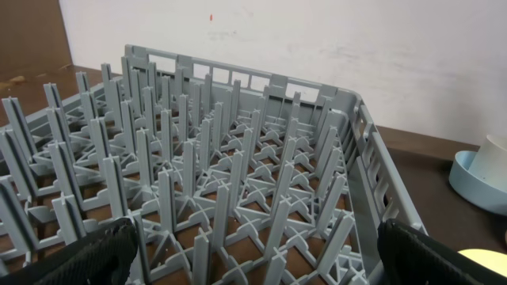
Prompt: how far r the fingers from the light blue bowl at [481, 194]
Answer in a sentence.
Response: The gap from the gripper tips to the light blue bowl is around 44.5 cm.

